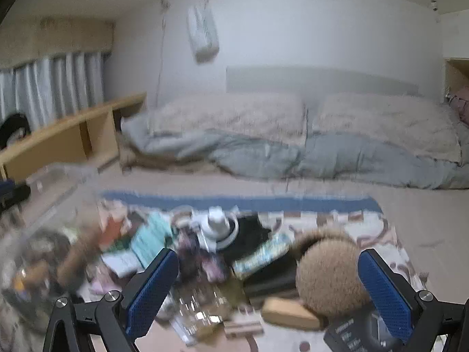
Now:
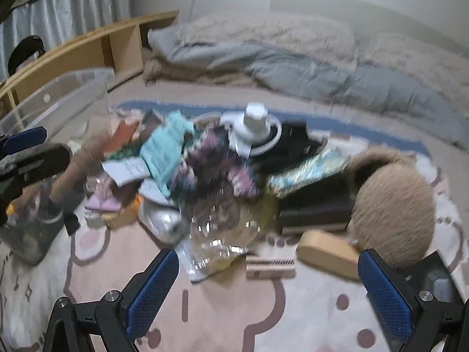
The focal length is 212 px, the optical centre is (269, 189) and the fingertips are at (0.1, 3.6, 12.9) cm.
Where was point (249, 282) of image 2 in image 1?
[229, 341]
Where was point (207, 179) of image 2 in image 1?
[187, 270]
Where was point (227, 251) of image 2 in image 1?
[209, 322]
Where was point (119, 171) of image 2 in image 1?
[116, 263]
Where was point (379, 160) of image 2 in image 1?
[315, 238]
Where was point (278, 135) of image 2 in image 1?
[236, 229]
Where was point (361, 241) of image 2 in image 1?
[306, 302]
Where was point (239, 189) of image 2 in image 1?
[211, 275]
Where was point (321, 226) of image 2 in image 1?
[278, 294]
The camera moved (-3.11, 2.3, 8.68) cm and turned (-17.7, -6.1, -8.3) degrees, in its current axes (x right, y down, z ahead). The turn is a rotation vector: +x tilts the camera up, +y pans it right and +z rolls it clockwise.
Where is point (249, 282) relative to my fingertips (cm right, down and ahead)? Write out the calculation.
Match in image 1: (229, 341)
Lens distortion: too large to triangulate
Depth ≈ 21.7 cm
Right of the camera ≈ -2.2 cm
Down from the camera ≈ 10.2 cm
From the fingertips = (right, down, depth) − fingertips = (-2.2, 10.2, 21.7) − (0.1, 3.6, 12.9) = (-2.3, 6.6, 8.8) cm
Between the fingers? no
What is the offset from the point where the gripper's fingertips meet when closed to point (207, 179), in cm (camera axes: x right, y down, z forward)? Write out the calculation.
Match in image 1: (187, 270)
Lens distortion: too large to triangulate
Depth ≈ 22.7 cm
Right of the camera ≈ -6.9 cm
Down from the camera ≈ -1.1 cm
From the fingertips = (right, down, depth) − fingertips = (-6.9, -1.1, 22.7) − (0.1, 3.6, 12.9) = (-7.0, -4.7, 9.8) cm
Between the fingers? no
